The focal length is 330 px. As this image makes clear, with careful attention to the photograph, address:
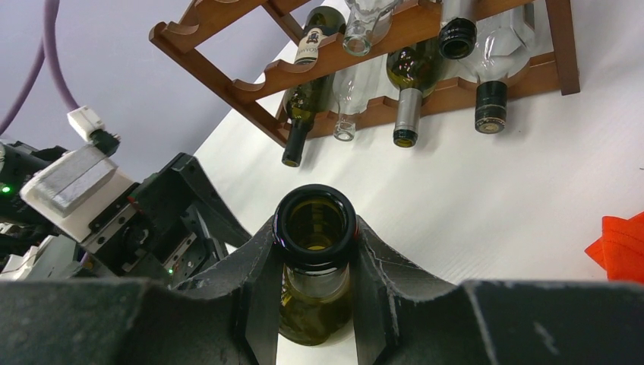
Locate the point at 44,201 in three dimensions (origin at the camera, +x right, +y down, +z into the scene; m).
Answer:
(-0.171, 0.011, 0.202)

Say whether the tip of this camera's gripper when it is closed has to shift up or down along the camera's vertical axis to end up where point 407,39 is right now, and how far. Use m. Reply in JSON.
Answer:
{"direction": "up", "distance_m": 0.163}

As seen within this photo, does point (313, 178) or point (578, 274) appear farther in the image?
point (313, 178)

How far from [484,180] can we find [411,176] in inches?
3.32

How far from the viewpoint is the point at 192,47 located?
16.87 inches

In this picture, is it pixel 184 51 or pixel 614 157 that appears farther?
pixel 184 51

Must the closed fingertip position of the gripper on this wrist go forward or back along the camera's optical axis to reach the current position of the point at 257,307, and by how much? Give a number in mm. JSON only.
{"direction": "back", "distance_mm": 84}

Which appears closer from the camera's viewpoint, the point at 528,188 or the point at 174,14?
the point at 528,188

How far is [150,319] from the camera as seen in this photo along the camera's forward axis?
0.03 m

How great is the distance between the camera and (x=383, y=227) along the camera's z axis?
0.39m

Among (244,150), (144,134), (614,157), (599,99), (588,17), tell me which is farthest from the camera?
(144,134)

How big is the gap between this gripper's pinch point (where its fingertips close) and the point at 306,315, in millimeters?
56

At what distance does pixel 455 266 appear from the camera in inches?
12.43

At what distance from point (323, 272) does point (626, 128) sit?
0.32 meters

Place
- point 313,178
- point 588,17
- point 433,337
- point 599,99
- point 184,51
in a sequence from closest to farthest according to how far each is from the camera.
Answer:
1. point 433,337
2. point 599,99
3. point 588,17
4. point 184,51
5. point 313,178

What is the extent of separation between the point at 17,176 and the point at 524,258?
412 mm

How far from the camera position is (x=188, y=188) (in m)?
0.29

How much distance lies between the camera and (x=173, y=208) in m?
0.29

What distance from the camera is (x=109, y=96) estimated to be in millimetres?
743

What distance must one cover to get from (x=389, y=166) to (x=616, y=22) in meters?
0.27

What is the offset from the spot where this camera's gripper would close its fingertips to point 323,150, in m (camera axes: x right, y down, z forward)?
(0.006, -0.071, 0.379)

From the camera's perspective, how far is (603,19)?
347 mm

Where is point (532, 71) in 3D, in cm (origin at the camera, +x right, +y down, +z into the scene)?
(21.5, -11.3, 33.0)

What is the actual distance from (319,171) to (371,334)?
1.469ft

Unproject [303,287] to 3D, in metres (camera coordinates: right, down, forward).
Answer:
(-0.008, 0.046, 0.146)

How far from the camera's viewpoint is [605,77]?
1.035 ft

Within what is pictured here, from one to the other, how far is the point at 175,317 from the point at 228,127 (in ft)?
2.61
